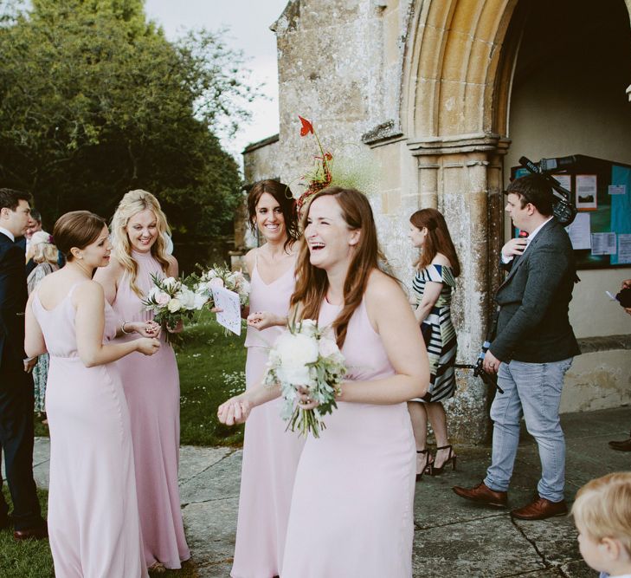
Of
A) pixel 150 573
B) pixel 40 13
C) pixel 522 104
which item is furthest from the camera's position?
pixel 40 13

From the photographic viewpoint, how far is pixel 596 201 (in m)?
6.82

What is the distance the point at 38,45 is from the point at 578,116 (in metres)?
16.2

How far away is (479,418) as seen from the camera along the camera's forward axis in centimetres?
586

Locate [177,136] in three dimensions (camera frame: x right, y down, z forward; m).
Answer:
(-4.16, -4.61, 20.19)

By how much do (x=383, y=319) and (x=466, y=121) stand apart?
3.81 metres

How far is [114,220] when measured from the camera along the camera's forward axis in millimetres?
3994

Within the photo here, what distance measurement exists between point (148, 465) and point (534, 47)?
5.26 metres

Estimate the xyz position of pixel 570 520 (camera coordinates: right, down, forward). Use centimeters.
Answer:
(163, 148, 426)

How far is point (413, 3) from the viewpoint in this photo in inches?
226

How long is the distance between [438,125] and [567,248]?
6.90 ft

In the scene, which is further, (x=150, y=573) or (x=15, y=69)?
(x=15, y=69)

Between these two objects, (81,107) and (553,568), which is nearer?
(553,568)

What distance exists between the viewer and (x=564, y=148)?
672 cm

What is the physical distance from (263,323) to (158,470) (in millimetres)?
1112

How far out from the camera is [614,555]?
1854mm

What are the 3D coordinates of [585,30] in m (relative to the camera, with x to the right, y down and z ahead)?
(2.63, -2.52, 6.51)

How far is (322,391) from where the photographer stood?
2.12 m

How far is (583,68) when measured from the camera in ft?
22.1

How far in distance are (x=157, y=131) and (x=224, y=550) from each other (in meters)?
17.5

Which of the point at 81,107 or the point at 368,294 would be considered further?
the point at 81,107

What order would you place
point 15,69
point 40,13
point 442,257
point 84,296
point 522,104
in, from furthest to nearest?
point 40,13 > point 15,69 > point 522,104 > point 442,257 > point 84,296

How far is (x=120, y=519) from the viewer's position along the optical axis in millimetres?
3350
